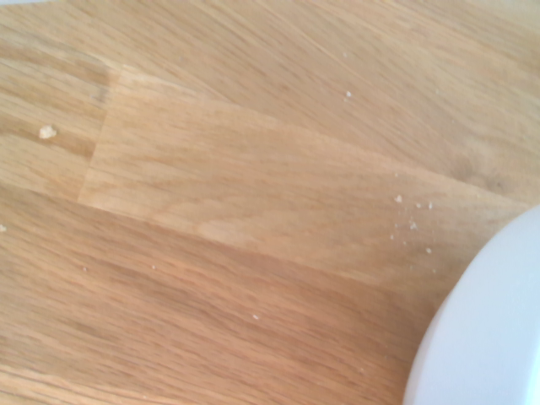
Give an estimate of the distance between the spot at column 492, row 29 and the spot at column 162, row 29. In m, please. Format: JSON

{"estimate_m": 0.140}

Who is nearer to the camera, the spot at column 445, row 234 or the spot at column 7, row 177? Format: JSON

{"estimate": "spot at column 7, row 177"}

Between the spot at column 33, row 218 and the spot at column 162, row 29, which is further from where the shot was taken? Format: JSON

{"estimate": "spot at column 162, row 29"}

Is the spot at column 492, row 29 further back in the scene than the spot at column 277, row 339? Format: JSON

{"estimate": true}

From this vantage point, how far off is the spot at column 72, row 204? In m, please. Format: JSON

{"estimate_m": 0.156}

